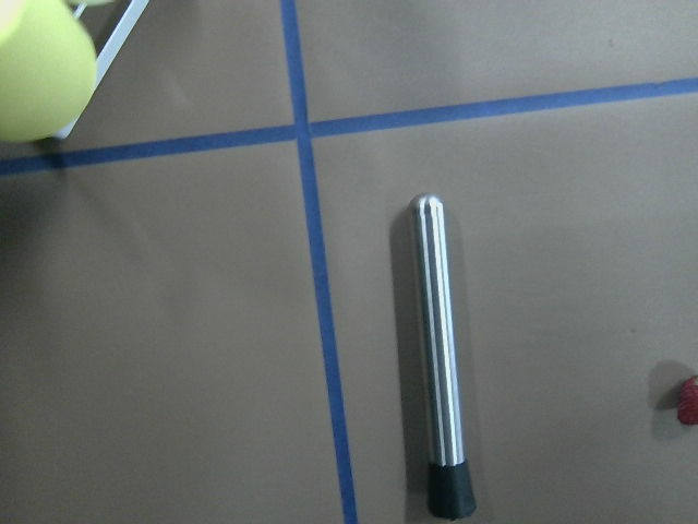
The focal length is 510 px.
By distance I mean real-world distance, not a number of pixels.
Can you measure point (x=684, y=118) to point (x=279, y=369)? About 318 mm
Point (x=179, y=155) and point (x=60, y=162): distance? About 77 mm
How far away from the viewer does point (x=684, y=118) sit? About 335 mm
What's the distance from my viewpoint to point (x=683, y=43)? About 331 mm
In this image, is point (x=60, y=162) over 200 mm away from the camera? Yes
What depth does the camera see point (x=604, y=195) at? About 339 mm
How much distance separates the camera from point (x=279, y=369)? About 343 mm
